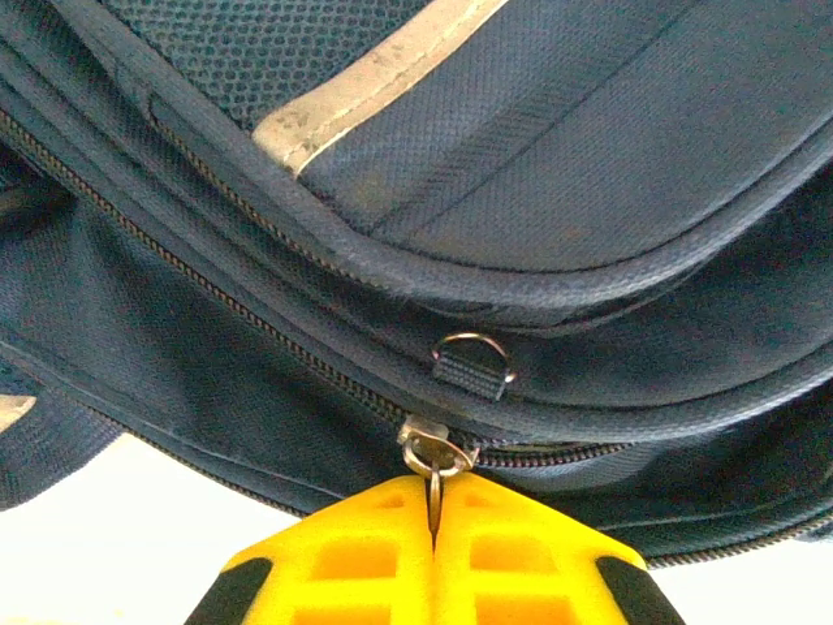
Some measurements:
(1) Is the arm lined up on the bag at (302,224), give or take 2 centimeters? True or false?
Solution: False.
